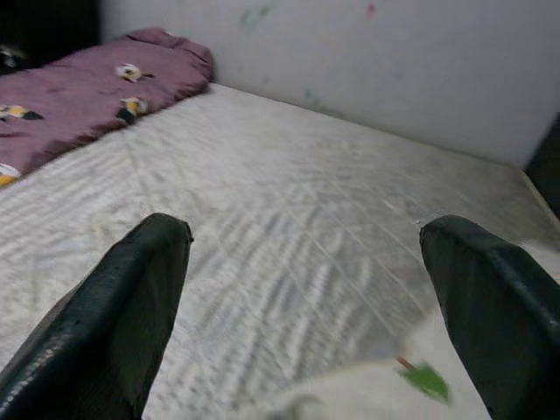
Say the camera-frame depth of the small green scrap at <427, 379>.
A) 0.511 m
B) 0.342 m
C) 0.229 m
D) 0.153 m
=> B
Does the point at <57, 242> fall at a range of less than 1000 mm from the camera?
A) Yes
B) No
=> A
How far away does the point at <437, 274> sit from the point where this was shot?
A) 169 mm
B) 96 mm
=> B
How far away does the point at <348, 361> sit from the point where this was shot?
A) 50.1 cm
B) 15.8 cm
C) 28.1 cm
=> A
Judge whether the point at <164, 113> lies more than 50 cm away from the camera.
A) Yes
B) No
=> A
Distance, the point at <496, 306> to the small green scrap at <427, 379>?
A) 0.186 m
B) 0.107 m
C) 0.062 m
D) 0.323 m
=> D
